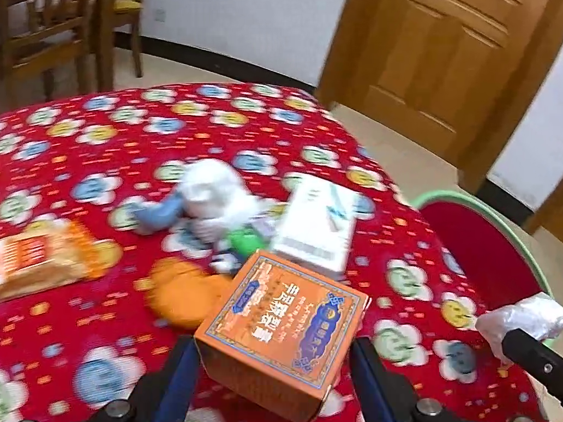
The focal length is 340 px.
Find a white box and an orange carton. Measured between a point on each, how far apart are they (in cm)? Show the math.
White box: pixel (316, 224), depth ~ 23.7 cm
Orange carton: pixel (277, 338), depth ~ 10.8 cm
Gap across the image ~ 5.6 cm
Depth gap = 23.7 - 10.8 = 12.9 cm
Straight-line distance = sqrt(gap across the image**2 + depth gap**2) = sqrt(5.6**2 + 12.9**2) = 14.1 cm
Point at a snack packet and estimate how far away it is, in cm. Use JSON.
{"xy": [47, 257], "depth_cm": 17.2}
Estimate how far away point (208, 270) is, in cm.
21.7
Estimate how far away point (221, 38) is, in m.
1.599
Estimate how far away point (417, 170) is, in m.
1.521
